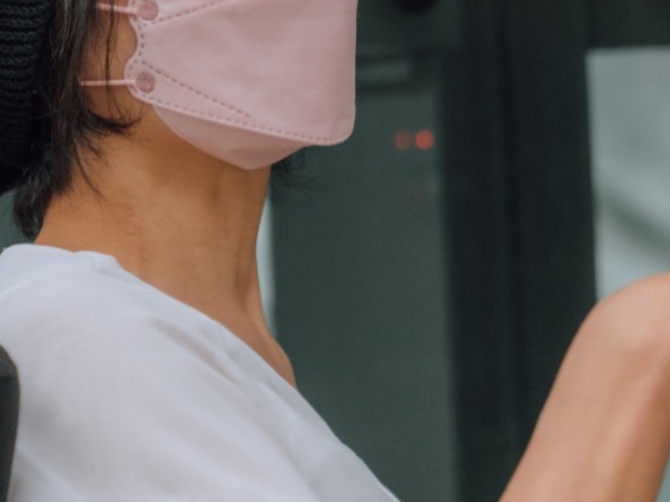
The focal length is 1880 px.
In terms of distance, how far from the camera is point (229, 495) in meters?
1.15

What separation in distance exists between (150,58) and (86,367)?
12.5 inches

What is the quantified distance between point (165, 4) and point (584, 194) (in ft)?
6.63

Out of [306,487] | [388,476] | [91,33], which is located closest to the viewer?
[306,487]

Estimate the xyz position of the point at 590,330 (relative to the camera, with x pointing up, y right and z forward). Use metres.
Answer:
(-0.05, 0.15, 1.15)

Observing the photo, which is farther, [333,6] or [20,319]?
[333,6]

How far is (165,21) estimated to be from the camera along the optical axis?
1.43m

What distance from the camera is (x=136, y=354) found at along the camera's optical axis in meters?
1.21

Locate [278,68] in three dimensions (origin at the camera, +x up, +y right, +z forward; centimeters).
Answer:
(14, -4, 147)

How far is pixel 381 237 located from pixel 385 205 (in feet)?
0.18

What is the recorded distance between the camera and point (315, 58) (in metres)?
1.49

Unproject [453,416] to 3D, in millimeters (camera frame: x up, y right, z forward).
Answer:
(-279, 198, 3215)

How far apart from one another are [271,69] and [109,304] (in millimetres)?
304

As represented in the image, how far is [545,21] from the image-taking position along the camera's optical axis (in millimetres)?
3309

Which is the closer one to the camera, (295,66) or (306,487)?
(306,487)

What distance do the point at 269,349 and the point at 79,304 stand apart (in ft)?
1.00

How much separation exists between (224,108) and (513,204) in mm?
1872

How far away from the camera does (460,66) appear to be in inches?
126

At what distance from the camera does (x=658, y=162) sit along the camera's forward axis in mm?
3444

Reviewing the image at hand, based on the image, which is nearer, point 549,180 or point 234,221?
point 234,221

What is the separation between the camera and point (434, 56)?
318 cm

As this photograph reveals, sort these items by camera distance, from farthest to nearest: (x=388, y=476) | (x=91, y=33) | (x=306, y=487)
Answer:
(x=388, y=476) → (x=91, y=33) → (x=306, y=487)

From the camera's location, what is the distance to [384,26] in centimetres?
312
